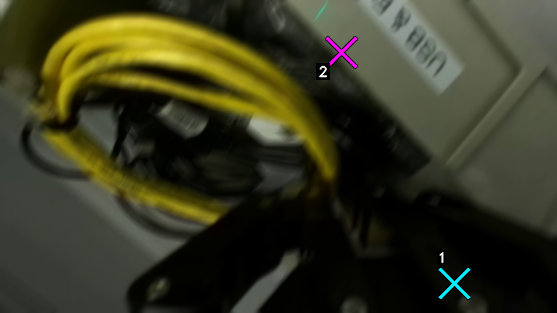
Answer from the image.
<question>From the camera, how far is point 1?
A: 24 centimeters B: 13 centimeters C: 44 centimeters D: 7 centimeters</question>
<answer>D</answer>
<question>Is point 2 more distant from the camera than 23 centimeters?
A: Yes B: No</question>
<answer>B</answer>
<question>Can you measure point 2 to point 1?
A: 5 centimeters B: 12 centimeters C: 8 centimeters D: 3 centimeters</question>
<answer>C</answer>
